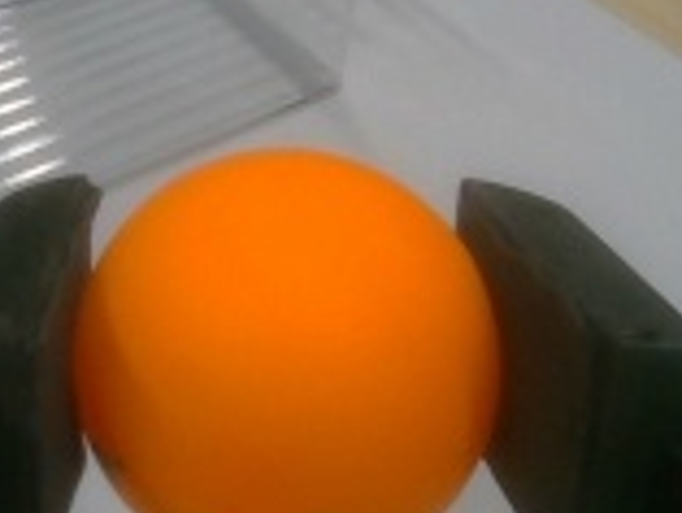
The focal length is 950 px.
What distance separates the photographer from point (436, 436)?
0.257ft

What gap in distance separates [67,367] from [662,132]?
271mm

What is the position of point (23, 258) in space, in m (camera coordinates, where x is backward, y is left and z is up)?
(-0.080, 0.028, 0.000)

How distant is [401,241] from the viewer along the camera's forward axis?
81 mm

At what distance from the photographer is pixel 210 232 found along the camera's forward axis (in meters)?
0.077

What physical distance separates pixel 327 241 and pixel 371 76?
0.246 meters

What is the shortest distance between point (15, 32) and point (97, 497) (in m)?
0.110

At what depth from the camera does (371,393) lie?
7.5 cm

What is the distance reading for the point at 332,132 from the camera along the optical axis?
0.297 m

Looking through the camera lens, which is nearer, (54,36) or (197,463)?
(197,463)

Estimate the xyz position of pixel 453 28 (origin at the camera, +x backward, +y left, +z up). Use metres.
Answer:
(-0.337, -0.038, 0.080)

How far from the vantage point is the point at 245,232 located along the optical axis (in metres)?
0.077

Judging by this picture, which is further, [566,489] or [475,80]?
[475,80]

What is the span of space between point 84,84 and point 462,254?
0.581 ft

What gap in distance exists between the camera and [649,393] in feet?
0.242

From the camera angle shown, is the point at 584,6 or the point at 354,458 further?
the point at 584,6

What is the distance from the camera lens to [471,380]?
82mm

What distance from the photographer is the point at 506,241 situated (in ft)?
0.291

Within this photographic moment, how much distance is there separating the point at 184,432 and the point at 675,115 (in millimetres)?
280

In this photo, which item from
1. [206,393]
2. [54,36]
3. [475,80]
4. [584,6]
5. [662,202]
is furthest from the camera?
[584,6]

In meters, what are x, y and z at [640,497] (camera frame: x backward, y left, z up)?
(-0.077, -0.022, -0.018)

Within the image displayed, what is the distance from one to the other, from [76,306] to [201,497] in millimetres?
20

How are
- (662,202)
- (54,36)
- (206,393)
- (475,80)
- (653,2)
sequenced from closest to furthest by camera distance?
(206,393), (54,36), (662,202), (475,80), (653,2)
